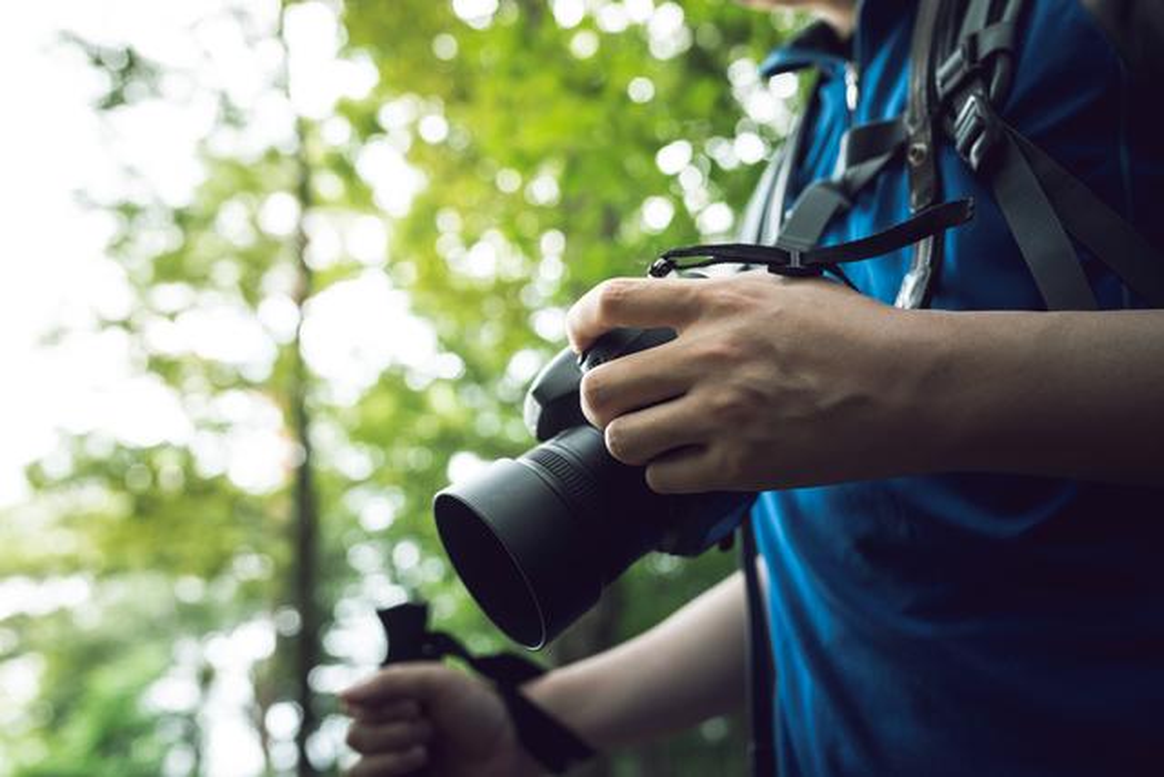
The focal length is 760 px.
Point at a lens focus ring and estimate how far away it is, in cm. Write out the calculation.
Location: (570, 483)
Opposite edges: (537, 448), (599, 515)
Size in pixels = sqrt((599 - 537)**2 + (515 - 448)**2) = 91 px
Real size ~ 4.0 cm
Depth = focal length * real size / size in pixels = 760 * 4.0 / 91 = 33.4 cm
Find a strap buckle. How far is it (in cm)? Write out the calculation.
Location: (977, 130)
Opposite edges: (975, 171), (979, 91)
Size in pixels = sqrt((979 - 975)**2 + (171 - 91)**2) = 80 px
Real size ~ 3.4 cm
Depth = focal length * real size / size in pixels = 760 * 3.4 / 80 = 32.3 cm
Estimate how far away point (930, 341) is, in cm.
25.6
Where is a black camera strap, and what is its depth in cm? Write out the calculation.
Location: (822, 253)
Opposite edges: (648, 272), (972, 217)
Size in pixels = sqrt((972 - 648)**2 + (272 - 217)**2) = 329 px
Real size ~ 12.5 cm
Depth = focal length * real size / size in pixels = 760 * 12.5 / 329 = 28.9 cm
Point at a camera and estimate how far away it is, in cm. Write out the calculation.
Location: (568, 508)
Opposite edges: (481, 606), (673, 333)
Size in pixels = sqrt((673 - 481)**2 + (606 - 333)**2) = 334 px
Real size ~ 14.7 cm
Depth = focal length * real size / size in pixels = 760 * 14.7 / 334 = 33.4 cm
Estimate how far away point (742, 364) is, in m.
0.266
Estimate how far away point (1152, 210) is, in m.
0.302
